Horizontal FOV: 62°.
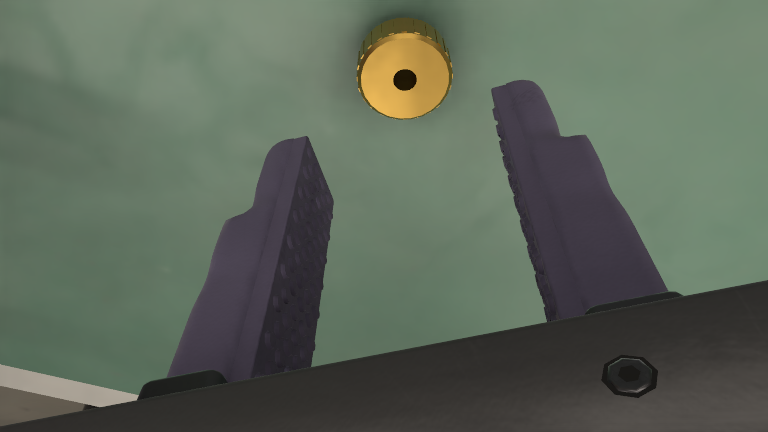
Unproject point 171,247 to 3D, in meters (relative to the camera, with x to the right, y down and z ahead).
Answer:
(-0.081, 0.012, 0.241)

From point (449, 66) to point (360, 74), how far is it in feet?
0.082

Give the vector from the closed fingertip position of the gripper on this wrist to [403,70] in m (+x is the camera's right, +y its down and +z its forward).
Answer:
(0.000, -0.028, 0.041)

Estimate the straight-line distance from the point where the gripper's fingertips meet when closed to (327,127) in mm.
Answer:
64

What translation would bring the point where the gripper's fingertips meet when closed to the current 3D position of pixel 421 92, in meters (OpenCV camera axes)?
(0.005, -0.019, 0.031)

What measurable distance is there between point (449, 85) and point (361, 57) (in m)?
0.026

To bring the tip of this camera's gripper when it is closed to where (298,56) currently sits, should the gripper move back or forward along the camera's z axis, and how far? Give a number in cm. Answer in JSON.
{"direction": "forward", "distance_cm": 4.2}

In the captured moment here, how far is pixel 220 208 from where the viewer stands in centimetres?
23.0

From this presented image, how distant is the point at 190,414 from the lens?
0.227ft

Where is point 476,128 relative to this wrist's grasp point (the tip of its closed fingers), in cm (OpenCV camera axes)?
(2.5, -1.3, 5.8)

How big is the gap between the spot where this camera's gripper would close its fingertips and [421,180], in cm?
7.2

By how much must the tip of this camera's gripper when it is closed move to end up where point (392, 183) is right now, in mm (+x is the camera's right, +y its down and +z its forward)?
(-3, 5, 72)

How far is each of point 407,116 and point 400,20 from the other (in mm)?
27

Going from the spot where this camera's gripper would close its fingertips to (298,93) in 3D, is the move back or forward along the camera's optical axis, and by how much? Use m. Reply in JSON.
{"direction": "forward", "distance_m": 0.050}

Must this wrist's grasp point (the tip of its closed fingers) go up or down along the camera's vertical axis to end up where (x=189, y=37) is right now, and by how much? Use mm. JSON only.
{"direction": "up", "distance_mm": 37}

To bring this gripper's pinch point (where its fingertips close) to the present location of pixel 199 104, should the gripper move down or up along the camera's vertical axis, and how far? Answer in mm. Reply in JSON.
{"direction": "up", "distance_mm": 19}

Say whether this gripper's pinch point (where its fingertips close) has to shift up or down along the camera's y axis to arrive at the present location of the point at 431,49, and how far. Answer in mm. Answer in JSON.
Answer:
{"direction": "up", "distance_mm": 29}

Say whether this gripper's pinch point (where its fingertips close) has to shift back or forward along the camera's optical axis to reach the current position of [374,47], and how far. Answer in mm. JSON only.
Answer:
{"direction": "forward", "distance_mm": 23}

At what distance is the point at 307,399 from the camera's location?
6.6cm

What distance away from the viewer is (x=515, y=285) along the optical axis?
256 millimetres
